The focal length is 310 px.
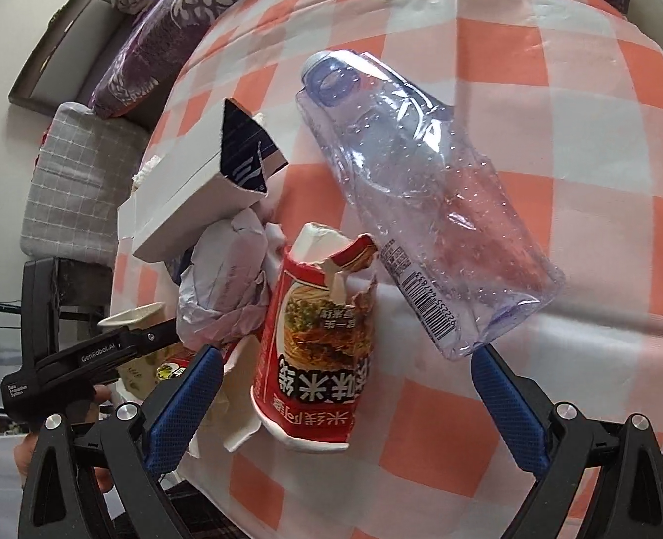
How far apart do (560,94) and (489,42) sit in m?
0.056

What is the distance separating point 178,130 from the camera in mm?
325

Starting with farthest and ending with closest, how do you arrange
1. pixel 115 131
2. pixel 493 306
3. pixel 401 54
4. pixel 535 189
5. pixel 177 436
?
pixel 115 131 > pixel 401 54 > pixel 535 189 > pixel 493 306 > pixel 177 436

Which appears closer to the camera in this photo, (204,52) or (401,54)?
(401,54)

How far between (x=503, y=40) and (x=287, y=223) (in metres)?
0.185

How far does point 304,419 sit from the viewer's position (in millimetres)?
117

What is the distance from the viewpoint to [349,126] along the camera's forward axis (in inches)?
4.93

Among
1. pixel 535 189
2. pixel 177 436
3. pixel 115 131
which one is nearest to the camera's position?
pixel 177 436

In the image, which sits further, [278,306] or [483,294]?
[278,306]

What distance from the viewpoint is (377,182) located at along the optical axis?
113 mm

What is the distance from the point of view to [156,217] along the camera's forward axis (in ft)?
0.533

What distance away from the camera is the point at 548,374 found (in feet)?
0.336

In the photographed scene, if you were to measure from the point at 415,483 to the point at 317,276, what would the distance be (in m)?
0.121

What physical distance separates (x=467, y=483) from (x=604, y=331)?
3.84 inches

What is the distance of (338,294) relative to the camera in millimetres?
108

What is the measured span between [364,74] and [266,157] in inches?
3.26

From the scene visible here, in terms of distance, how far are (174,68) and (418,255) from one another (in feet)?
2.838

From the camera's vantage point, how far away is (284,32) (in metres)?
0.231

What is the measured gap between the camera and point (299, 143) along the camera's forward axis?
20.1cm

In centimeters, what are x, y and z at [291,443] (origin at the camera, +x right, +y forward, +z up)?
(-1.9, 11.9, -7.7)

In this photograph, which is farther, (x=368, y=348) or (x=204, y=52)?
(x=204, y=52)

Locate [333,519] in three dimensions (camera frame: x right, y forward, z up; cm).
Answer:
(-0.2, 14.9, -16.2)

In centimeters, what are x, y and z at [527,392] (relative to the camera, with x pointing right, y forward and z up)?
(5.7, 7.1, -3.7)
